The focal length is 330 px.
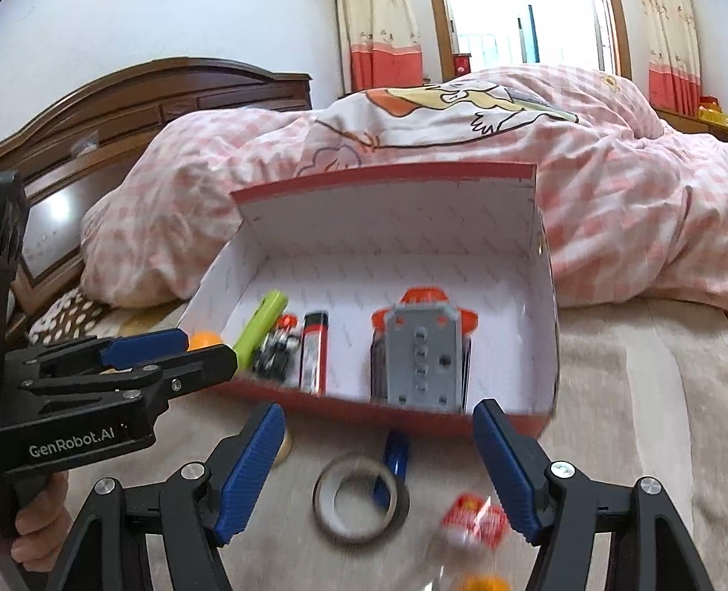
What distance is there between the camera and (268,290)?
321 mm

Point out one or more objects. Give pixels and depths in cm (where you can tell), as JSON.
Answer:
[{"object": "blue pen", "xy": [393, 462]}, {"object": "tape roll", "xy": [361, 500], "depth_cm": 15.7}, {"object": "clear bottle", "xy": [450, 564]}, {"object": "wooden headboard", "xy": [128, 113]}, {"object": "open red cardboard box", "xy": [423, 422], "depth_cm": 16.4}, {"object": "grey block", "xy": [423, 357], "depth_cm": 17.8}]

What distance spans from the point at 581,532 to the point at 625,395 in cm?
18.5

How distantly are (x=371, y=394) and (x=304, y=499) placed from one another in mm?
80

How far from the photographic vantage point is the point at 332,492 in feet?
0.51

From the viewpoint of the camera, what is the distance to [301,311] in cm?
28.7

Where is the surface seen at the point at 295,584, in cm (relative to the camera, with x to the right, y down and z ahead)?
(-3.8, 14.6, 11.7)

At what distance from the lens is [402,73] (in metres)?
2.14

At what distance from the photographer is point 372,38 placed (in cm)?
198.4

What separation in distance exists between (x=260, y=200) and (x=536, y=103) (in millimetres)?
322

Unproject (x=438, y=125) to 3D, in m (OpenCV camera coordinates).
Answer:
(0.072, -0.171, 0.292)

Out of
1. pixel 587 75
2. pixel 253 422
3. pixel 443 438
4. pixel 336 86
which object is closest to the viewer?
pixel 253 422

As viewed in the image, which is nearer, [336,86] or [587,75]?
[587,75]

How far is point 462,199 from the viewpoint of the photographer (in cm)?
24.1

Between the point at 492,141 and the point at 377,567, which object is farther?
the point at 492,141

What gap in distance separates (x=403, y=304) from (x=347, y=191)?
0.13 metres

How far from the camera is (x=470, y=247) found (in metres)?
0.28

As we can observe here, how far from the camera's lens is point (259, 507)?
0.524 ft
